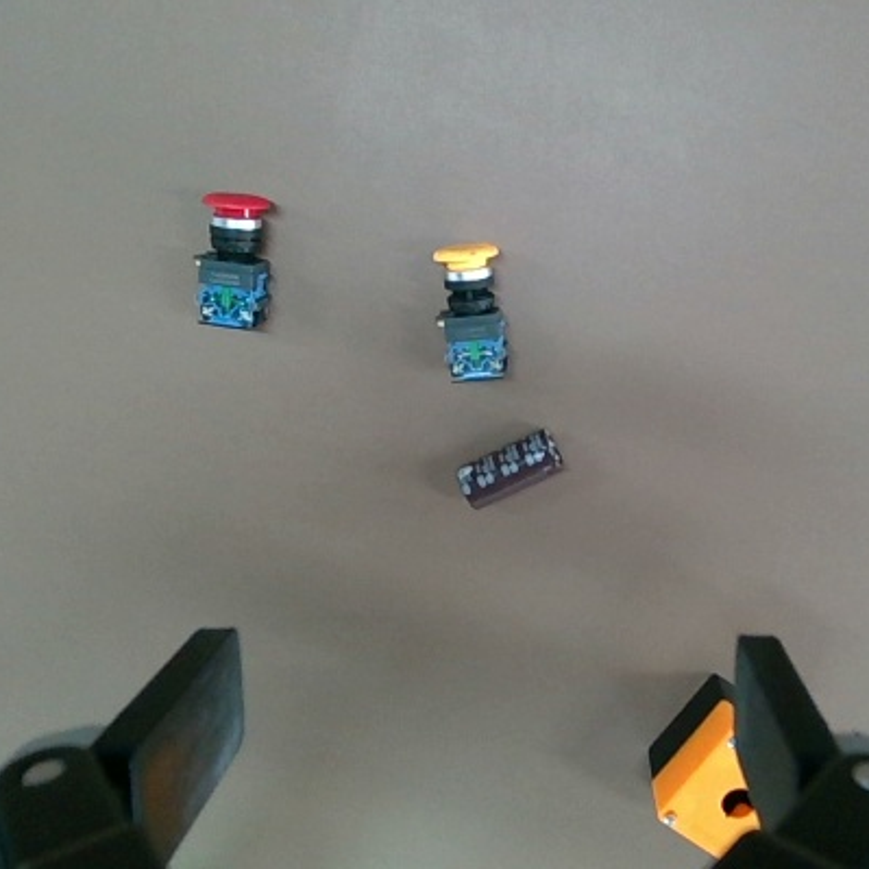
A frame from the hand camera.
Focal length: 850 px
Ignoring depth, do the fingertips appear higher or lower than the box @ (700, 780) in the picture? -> higher
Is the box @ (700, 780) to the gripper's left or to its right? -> right
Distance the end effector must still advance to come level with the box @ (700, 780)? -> 31.7 centimetres
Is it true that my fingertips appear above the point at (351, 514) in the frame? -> no
